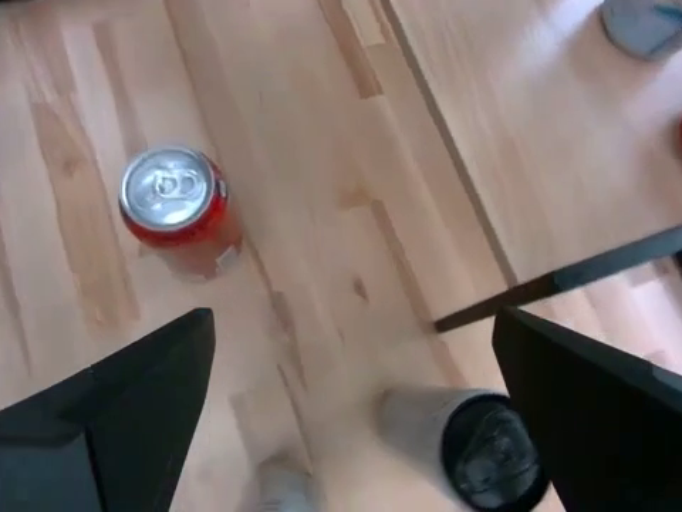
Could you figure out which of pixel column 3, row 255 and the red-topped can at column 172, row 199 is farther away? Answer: Pixel column 3, row 255
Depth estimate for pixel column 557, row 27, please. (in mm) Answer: Approx. 290 millimetres
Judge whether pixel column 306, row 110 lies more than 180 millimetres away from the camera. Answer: Yes
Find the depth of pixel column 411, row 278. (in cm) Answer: Approx. 39.1 centimetres
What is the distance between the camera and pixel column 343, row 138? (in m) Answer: Approx. 0.416 metres
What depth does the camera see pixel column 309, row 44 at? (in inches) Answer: Approx. 17.2 inches
